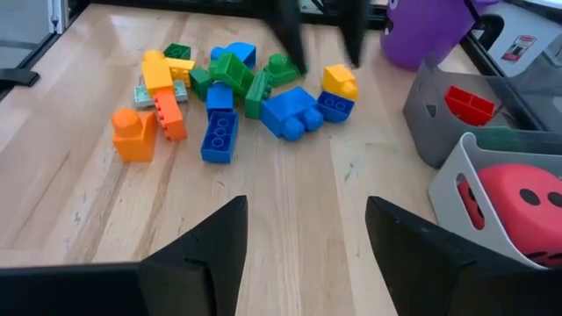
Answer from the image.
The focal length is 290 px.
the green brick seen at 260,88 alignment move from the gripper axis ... left: 1.6 inches and up: 0.5 inches
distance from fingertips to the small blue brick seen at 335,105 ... 11.3 inches
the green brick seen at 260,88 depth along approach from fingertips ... 11.0 inches
